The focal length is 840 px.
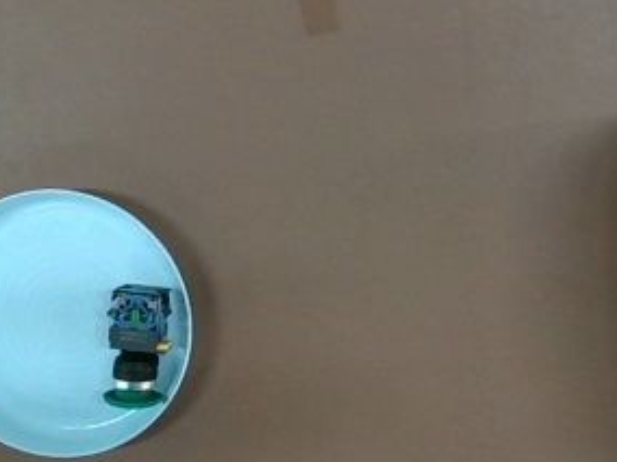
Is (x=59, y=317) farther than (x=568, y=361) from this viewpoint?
Yes

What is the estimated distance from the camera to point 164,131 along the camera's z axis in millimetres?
574

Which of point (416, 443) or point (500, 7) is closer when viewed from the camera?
point (500, 7)

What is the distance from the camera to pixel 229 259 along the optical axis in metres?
0.580

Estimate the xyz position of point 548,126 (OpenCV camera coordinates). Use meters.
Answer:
(0.158, -0.069, 0.543)

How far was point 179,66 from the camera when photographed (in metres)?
0.567

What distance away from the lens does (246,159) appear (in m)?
0.570

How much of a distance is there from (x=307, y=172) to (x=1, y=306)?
23.5 centimetres

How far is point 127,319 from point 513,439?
0.272 m

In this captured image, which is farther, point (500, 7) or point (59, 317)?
point (59, 317)

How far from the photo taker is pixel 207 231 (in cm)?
57.9

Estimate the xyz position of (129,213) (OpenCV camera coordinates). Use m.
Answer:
(-0.117, -0.012, 0.560)

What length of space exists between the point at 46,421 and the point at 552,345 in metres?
0.355

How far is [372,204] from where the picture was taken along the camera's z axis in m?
0.563

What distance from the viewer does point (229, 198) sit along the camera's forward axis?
22.63 inches

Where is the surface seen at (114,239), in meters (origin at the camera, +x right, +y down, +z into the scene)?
(-0.132, 0.005, 0.585)

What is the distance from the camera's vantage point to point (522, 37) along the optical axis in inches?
21.17

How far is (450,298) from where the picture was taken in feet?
1.854

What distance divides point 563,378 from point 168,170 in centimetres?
30.2

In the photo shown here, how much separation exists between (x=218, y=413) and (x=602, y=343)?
26.7 cm

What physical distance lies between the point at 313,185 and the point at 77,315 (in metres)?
0.189
